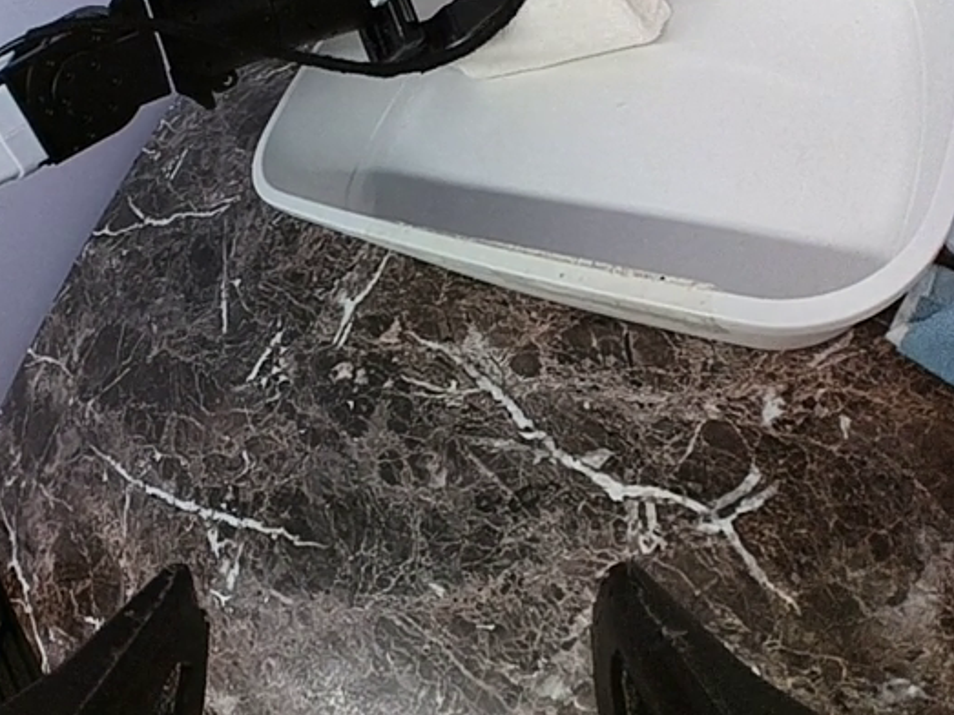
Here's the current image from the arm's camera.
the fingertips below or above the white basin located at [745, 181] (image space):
below
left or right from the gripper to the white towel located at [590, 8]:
right
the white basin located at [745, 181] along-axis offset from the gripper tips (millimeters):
189
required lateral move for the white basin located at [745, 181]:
right
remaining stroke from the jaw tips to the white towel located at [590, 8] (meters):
0.291
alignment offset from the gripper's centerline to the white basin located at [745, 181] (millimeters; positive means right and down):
[159, -20]
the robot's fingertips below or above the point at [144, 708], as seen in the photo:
above
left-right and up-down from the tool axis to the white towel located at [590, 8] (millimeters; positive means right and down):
[107, -91]
